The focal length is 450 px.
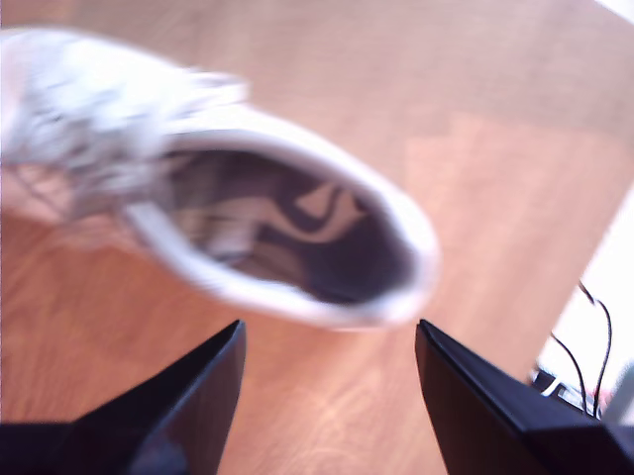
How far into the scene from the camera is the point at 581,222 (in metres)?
0.281

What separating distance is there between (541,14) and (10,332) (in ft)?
1.211

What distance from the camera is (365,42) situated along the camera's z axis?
0.269 meters

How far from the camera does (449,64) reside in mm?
273

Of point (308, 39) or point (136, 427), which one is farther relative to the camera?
point (308, 39)

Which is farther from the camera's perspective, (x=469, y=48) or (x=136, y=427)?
(x=469, y=48)

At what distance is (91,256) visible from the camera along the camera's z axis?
0.871 ft

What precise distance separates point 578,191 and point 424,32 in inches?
5.35

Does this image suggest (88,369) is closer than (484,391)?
No

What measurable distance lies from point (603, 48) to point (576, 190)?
0.291 ft

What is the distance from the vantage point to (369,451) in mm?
279

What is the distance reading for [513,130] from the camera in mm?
277

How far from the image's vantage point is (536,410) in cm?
8.3

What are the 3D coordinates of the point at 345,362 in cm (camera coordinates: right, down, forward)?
(1.4, 7.7, 27.7)

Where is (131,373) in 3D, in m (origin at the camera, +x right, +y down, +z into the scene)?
(-0.114, 0.081, 0.270)

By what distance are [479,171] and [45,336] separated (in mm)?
278

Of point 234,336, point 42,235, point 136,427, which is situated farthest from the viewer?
point 42,235

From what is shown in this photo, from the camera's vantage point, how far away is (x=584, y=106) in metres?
0.279

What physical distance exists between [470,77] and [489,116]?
1.03 inches

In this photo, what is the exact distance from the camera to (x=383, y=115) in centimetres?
27.2

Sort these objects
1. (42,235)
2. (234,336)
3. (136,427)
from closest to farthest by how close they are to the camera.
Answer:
(136,427) → (234,336) → (42,235)

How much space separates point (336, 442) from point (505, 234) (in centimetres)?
16.6

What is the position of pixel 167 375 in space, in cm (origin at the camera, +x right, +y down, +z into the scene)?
(-3.3, 2.9, 9.6)
